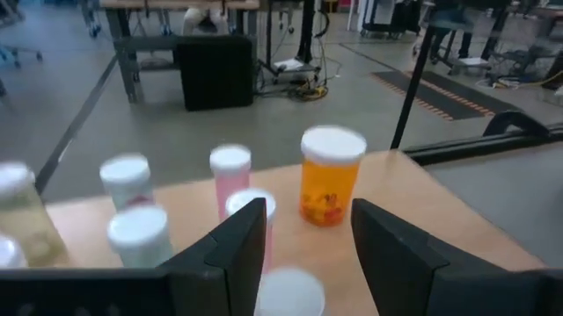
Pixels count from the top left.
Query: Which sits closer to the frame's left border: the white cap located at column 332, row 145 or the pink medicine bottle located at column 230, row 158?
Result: the pink medicine bottle
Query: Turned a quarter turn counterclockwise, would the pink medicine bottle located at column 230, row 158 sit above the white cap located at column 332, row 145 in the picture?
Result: no
